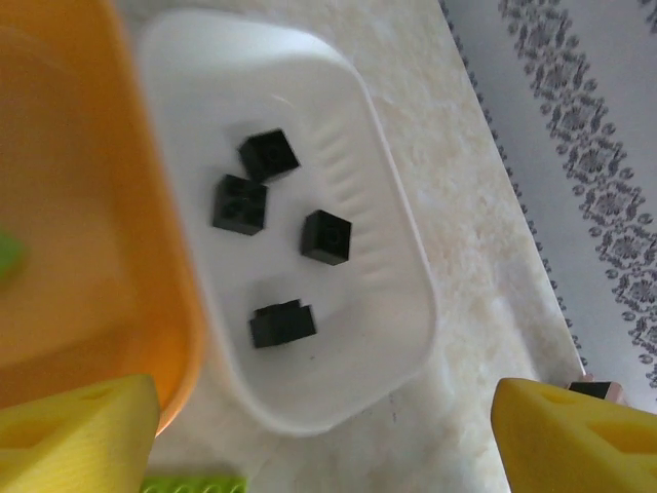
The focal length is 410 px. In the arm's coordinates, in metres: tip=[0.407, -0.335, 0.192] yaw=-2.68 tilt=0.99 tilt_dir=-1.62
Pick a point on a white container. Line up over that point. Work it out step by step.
White container: pixel (227, 77)
Going straight down, the gripper lands at: (179, 398)
Error right in the picture ≈ 0.017 m
Error up in the picture ≈ 0.215 m
Picture right, in the arm's axes = (cos(yaw), sin(yaw)) = (cos(-2.68), sin(-2.68)) = (-0.895, -0.445)
Picture up, in the arm's axes = (-sin(yaw), cos(yaw)) = (0.445, -0.895)
Move = error right * picture right + error up * picture up = 0.017 * (-0.895, -0.445) + 0.215 * (0.445, -0.895) = (0.080, -0.200) m
Target = tip + move = (0.407, -0.335) + (0.080, -0.200) = (0.487, -0.535) m
Distance to move = sqrt(0.080^2 + (-0.200)^2) = 0.215 m
Lined up before the move (within 0.02 m)? 0.215 >= 0.02, so no
